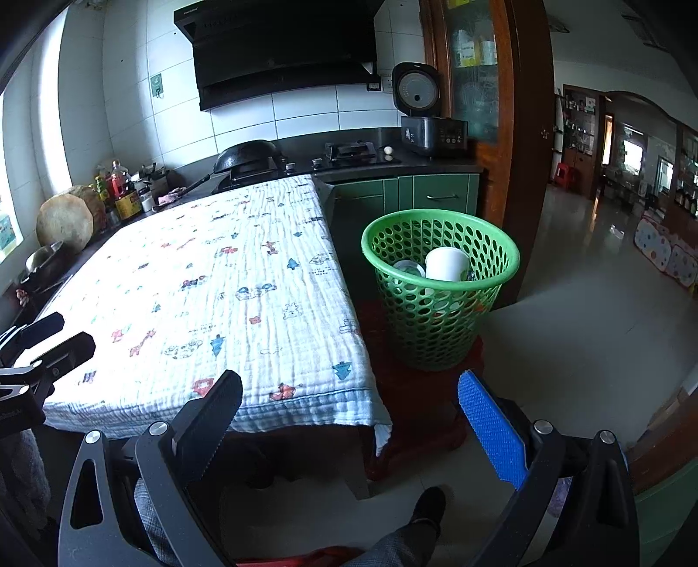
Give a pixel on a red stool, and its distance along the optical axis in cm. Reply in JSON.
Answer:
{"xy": [419, 415], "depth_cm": 58.1}

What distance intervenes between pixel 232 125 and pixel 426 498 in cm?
177.9

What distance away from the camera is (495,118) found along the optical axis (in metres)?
0.839

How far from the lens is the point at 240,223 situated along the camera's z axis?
52.1 centimetres

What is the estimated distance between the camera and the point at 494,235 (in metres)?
0.442

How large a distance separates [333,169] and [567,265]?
198.1cm

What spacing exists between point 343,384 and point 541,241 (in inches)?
98.25

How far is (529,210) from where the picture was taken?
0.975 m

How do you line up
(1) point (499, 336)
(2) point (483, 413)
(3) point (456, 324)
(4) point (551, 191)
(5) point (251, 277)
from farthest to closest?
1. (4) point (551, 191)
2. (1) point (499, 336)
3. (3) point (456, 324)
4. (5) point (251, 277)
5. (2) point (483, 413)

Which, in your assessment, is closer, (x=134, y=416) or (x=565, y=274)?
(x=134, y=416)

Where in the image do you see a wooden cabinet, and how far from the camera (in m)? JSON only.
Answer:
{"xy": [519, 131], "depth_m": 0.738}

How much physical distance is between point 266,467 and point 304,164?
3.751ft

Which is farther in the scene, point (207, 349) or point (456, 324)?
point (456, 324)

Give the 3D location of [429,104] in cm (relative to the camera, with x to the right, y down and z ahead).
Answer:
(41.6, -98.6, 106.6)

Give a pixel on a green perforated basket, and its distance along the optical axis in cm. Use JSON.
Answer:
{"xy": [441, 332], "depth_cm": 41.1}

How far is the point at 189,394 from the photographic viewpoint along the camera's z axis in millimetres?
205

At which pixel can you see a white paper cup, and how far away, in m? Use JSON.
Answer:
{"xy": [447, 264], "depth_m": 0.377}

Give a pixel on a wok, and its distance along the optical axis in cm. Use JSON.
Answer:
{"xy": [251, 157], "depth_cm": 95.8}

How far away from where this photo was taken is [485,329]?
124.4 cm

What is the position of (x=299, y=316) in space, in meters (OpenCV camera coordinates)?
(-0.050, 0.020, 0.276)

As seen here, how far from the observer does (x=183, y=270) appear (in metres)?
0.389

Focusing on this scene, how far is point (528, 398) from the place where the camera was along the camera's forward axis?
35.67 inches
